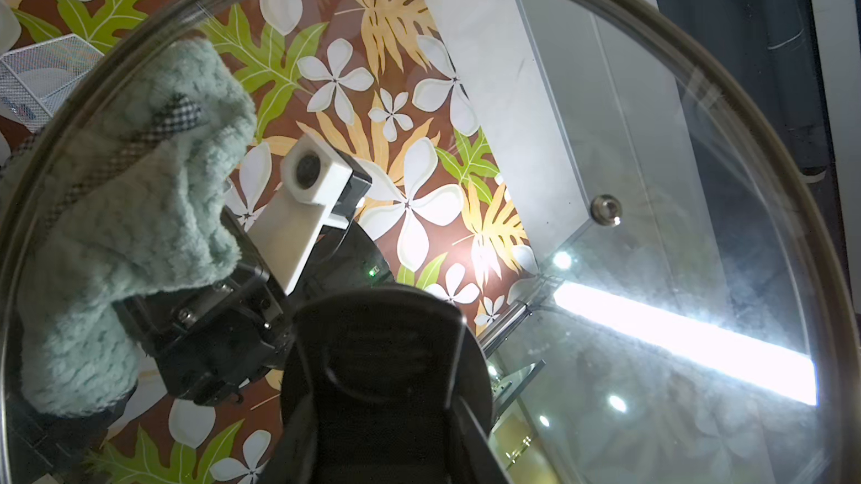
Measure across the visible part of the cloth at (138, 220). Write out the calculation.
Physical span ≈ 14.6 cm
Endpoints: (100, 409), (175, 44)
Apparent span = √((175 − 100)² + (409 − 44)²) = 373 px
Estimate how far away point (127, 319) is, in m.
0.155
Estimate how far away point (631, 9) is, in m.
0.131
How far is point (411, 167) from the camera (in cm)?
78.4
